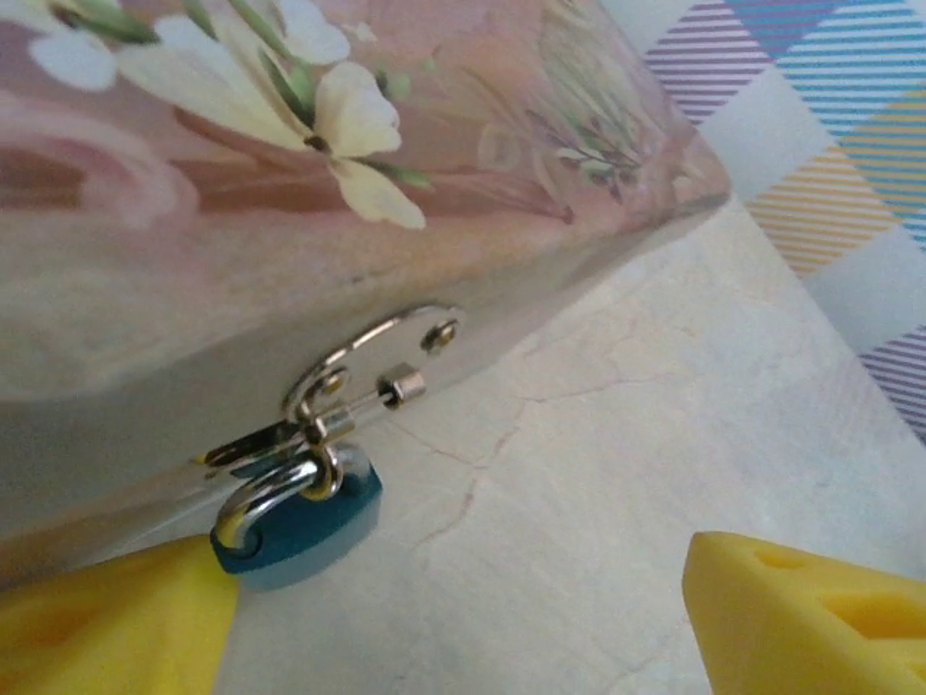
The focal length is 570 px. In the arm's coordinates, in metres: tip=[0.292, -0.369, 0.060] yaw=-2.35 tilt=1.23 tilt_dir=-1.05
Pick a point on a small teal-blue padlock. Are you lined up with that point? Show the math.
Small teal-blue padlock: at (297, 520)
Going straight down, the gripper lands at: (347, 616)
Offset right in the picture ≈ -0.026 m
Offset up in the picture ≈ 0.004 m
Picture right, in the arm's axes = (cos(yaw), sin(yaw)) = (cos(-2.35), sin(-2.35)) = (-0.703, -0.711)
Picture up, in the arm's axes = (-sin(yaw), cos(yaw)) = (0.711, -0.703)
Move = offset right × picture right + offset up × picture up = -0.026 × (-0.703, -0.711) + 0.004 × (0.711, -0.703) = (0.021, 0.016) m
Target = tip + move = (0.292, -0.369) + (0.021, 0.016) = (0.313, -0.353) m
Distance to move = √(0.021² + 0.016²) = 0.026 m
Lined up (within 0.02 m)? 0.026 ≥ 0.02, so no
